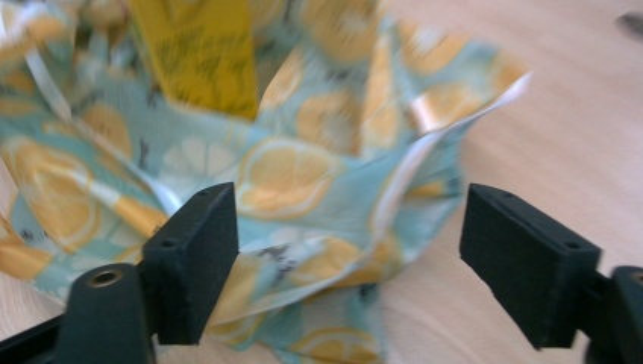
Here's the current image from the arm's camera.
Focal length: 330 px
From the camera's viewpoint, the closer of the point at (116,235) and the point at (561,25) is the point at (116,235).
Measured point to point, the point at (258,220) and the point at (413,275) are 8.6 cm apart.
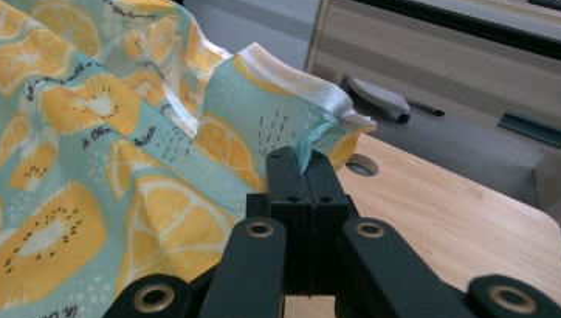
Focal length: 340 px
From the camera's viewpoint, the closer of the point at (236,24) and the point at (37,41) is the point at (37,41).
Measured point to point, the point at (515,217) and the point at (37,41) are 53.1 cm apart.
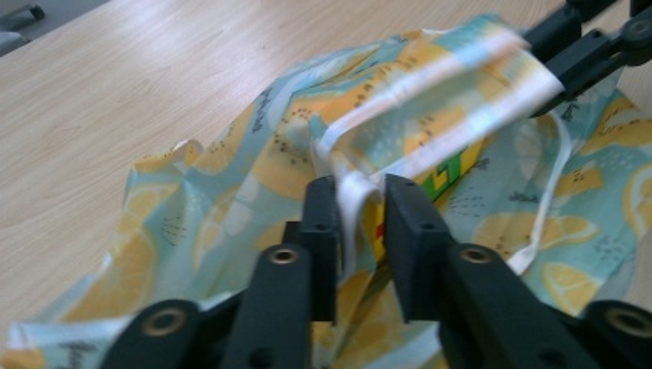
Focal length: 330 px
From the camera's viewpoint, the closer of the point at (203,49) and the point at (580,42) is the point at (580,42).
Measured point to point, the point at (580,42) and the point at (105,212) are 29.4 cm apart.
